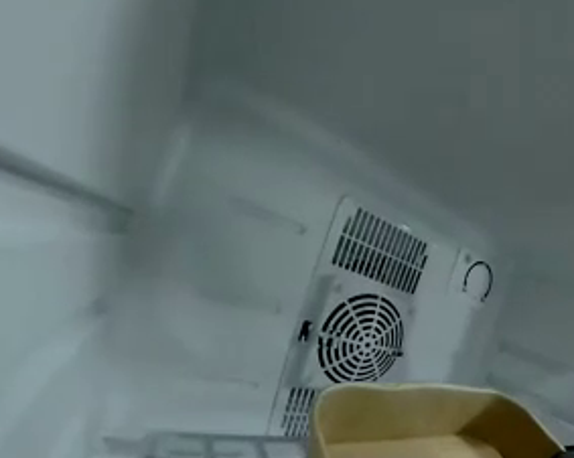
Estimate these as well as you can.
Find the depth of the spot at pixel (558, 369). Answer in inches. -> 7.5 inches
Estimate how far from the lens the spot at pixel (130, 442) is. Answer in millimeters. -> 179 millimeters
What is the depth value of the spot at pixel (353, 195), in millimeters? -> 234 millimeters
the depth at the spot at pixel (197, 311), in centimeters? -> 19.9 centimeters
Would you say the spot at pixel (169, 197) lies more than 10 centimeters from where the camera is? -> yes
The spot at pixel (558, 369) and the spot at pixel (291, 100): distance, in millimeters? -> 321 millimeters
